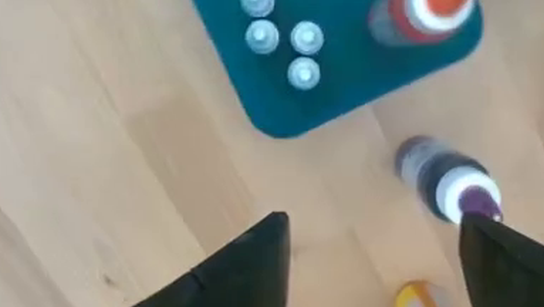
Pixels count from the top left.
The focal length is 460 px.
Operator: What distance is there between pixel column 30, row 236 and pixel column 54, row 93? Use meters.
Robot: 0.094 meters
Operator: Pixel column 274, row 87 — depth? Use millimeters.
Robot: 264 millimeters
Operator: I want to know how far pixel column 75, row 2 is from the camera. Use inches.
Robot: 11.4 inches
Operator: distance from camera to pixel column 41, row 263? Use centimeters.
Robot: 32.1 centimeters
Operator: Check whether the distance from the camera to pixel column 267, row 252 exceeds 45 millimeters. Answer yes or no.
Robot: yes
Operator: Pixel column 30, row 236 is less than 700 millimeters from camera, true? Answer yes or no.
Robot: yes
